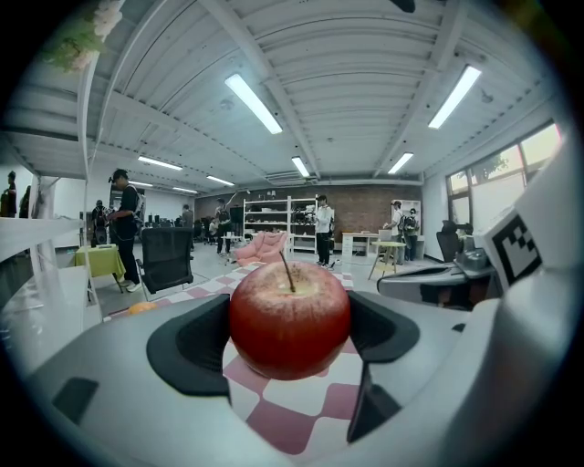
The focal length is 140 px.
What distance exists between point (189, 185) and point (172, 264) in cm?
520.7

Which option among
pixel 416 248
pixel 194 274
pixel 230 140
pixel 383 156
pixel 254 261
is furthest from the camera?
pixel 416 248

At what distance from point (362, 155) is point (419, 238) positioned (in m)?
3.238

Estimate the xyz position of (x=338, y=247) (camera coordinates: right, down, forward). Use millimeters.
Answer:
(1748, 624, 4844)

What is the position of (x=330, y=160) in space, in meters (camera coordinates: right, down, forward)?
(1.173, -2.062, 3.733)

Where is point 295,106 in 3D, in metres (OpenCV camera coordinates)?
(0.066, -1.970, 1.737)

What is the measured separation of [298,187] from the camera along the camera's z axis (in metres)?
5.269

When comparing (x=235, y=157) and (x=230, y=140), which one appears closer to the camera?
(x=230, y=140)

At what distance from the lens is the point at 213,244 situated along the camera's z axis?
522.5 centimetres

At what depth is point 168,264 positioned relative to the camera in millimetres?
1048

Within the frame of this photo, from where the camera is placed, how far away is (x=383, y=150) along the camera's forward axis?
2.787 meters

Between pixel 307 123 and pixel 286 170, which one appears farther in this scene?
pixel 286 170

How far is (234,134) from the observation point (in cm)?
240.8

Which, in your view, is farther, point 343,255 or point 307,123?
point 343,255

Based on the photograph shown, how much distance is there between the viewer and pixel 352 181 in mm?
4530

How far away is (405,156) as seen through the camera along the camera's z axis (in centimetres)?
235.6

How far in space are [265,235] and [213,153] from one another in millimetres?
2669

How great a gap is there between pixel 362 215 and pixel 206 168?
219.02 inches

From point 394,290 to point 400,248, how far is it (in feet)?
13.635

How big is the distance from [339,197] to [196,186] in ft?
18.964

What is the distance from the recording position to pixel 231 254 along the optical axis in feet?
12.239

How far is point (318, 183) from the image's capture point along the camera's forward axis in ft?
16.355

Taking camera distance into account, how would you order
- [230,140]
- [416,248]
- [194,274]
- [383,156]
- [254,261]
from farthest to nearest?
1. [416,248]
2. [383,156]
3. [230,140]
4. [194,274]
5. [254,261]
